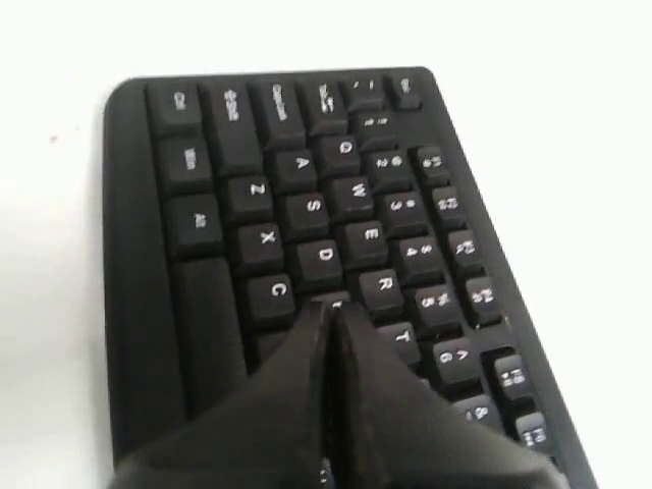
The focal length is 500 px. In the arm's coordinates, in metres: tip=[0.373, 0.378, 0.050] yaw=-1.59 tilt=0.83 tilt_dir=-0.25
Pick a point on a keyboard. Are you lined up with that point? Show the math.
Keyboard: at (266, 194)
Where the gripper would land, going straight down: (284, 395)
Offset right in the image ≈ -0.013 m
Offset up in the image ≈ 0.066 m
Image right, in the arm's axes = (cos(yaw), sin(yaw)) = (cos(-1.59), sin(-1.59)) = (-0.019, -1.000)
Image up, in the arm's axes = (-sin(yaw), cos(yaw)) = (1.000, -0.019)
Move = offset right * image right + offset up * image up = -0.013 * (-0.019, -1.000) + 0.066 * (1.000, -0.019) = (0.066, 0.012) m
Goal = tip + move = (0.373, 0.378) + (0.066, 0.012) = (0.439, 0.390) m
Distance to move = sqrt(0.066^2 + 0.012^2) = 0.067 m
Lined up (within 0.02 m)? 0.067 >= 0.02, so no
